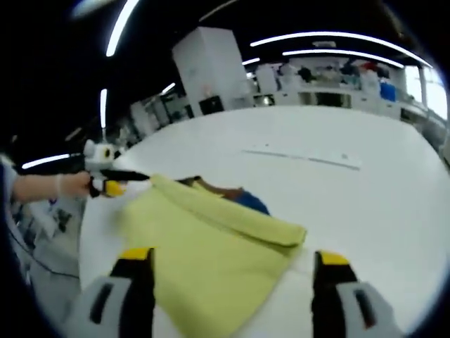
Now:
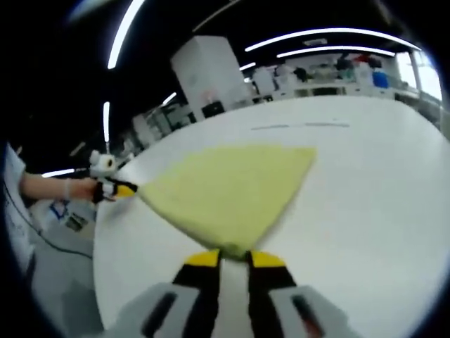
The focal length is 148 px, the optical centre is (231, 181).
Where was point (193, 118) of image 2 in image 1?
[190, 111]
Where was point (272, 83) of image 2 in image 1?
[275, 82]
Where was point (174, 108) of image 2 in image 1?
[172, 97]
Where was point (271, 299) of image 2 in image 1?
on the gripper
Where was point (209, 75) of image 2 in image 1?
[210, 68]
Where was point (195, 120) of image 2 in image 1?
[192, 114]
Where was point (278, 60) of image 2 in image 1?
[283, 58]
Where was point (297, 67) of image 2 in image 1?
[302, 67]
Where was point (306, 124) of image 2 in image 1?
[309, 157]
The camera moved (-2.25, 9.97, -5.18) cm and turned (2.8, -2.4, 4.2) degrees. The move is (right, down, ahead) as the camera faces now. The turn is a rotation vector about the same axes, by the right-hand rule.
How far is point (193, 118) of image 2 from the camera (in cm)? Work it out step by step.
In image 1: (190, 111)
Lens distortion: too large to triangulate
Depth by eye: about 331.6 cm
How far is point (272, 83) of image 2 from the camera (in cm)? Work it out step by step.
In image 1: (275, 82)
Lens distortion: too large to triangulate
Depth by eye: about 195.3 cm
